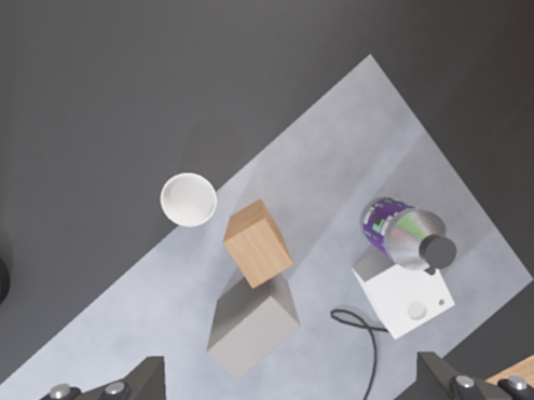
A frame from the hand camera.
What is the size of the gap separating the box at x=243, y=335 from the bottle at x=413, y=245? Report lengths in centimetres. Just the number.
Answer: 11
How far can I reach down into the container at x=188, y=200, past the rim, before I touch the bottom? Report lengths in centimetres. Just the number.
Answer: 2
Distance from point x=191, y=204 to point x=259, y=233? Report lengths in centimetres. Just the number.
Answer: 14
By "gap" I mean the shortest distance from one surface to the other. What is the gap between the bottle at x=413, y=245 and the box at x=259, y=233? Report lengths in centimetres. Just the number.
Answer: 10
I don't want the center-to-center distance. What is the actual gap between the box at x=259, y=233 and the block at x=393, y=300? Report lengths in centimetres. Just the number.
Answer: 10
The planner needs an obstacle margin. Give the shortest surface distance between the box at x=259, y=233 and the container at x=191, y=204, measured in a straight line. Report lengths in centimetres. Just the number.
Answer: 2
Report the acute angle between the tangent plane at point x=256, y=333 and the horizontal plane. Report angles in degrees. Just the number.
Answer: 0
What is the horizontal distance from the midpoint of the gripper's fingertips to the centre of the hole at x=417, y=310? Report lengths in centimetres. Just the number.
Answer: 21
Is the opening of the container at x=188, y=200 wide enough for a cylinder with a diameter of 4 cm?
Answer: yes
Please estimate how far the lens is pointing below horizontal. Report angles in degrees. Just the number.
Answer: 81
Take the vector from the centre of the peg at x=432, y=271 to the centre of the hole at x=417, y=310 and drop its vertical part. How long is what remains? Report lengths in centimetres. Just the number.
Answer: 6
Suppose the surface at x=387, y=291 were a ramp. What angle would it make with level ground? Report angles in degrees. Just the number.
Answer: 0
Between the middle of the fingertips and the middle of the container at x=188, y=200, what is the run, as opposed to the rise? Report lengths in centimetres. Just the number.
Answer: 8
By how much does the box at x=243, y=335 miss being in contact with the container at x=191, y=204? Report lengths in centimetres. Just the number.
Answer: 8
